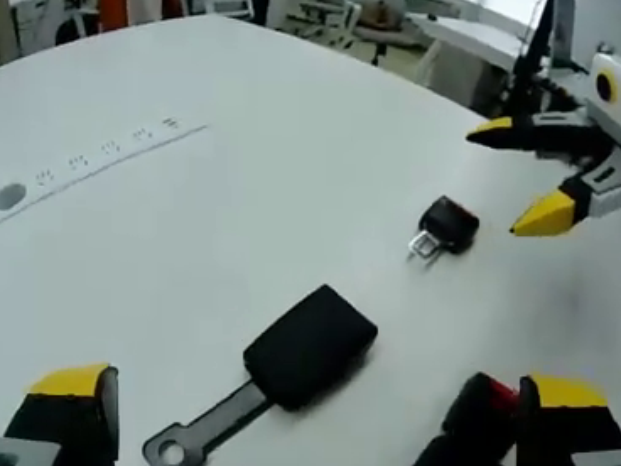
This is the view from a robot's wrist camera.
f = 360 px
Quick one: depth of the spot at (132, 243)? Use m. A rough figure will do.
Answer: 0.26
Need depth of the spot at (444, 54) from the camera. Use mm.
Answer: 1834
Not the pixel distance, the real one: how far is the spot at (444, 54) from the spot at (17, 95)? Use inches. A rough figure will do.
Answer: 82
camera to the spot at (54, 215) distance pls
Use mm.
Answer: 261
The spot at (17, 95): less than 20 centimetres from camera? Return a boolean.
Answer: False
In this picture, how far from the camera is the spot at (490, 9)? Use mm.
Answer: 3326
